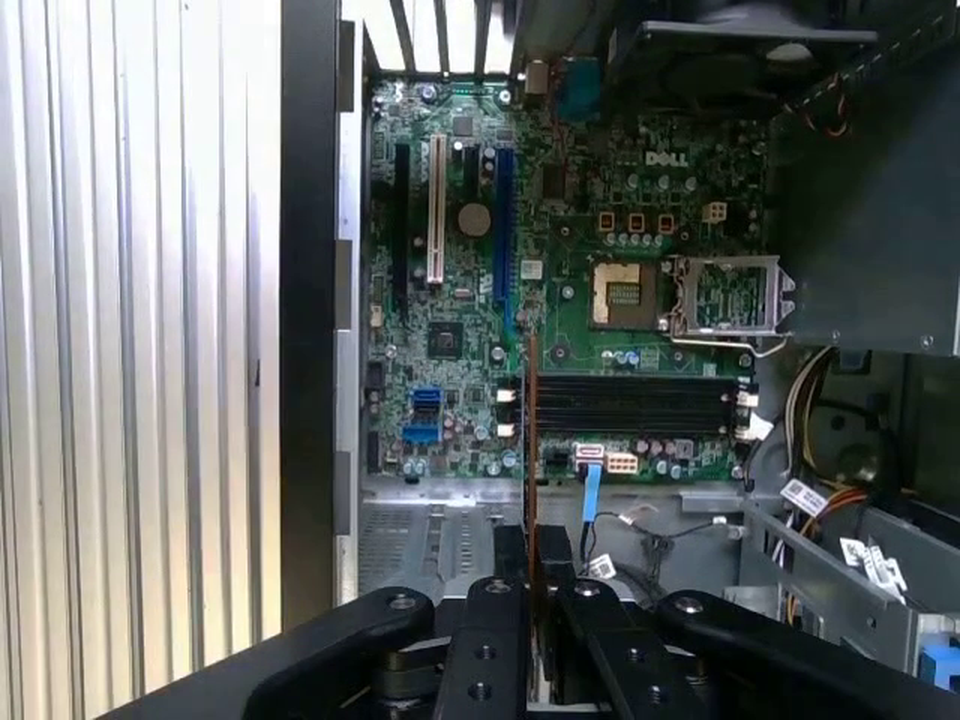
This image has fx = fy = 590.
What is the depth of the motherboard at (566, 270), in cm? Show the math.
Real size ≈ 22.9 cm
Edges: (560, 480), (571, 98)
Apparent size = √((571 - 560)² + (480 - 98)²) = 382 px
Distance = focal length × real size / apparent size = 590 × 22.9 / 382 = 35.4 cm
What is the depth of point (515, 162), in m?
0.360
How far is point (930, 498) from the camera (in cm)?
35.8
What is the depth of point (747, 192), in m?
0.366
